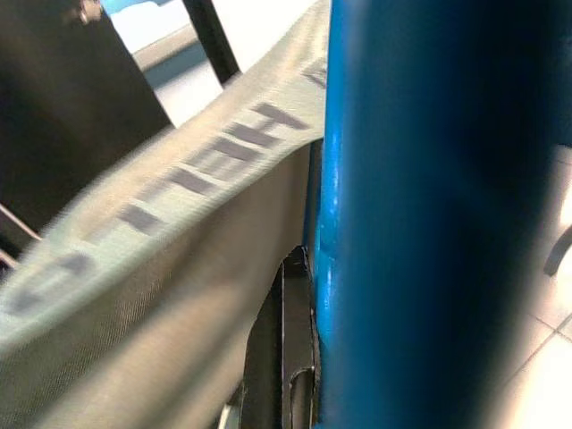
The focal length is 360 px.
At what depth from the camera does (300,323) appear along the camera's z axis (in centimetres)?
7.4

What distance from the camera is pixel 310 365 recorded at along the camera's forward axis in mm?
69

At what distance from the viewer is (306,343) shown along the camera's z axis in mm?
71

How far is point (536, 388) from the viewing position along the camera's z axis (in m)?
0.74

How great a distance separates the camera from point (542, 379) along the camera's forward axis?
74.7cm

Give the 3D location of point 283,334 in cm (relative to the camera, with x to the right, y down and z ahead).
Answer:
(0.0, 2.5, 7.3)

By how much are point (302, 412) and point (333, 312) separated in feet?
0.07

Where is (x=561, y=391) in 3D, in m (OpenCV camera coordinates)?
(0.555, 0.368, 0.723)

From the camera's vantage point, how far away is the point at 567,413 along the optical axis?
0.69 metres

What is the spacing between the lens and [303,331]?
73 mm

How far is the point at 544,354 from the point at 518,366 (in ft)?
0.21

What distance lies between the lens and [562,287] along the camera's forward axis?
0.84m

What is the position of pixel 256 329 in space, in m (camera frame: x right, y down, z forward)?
(-0.006, 0.025, 0.076)

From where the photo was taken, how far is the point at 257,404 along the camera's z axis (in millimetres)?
69
